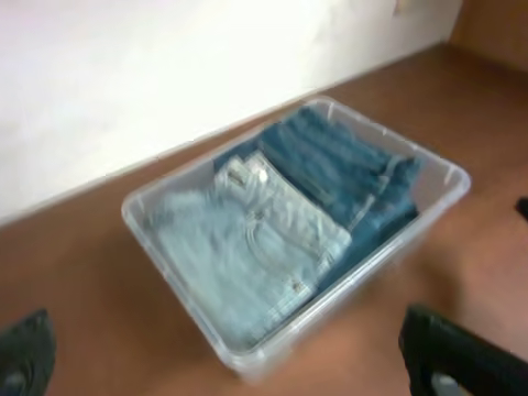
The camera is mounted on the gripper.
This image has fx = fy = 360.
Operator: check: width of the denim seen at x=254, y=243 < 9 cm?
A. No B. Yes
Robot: A
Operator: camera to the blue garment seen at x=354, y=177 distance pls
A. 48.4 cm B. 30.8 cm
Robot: A
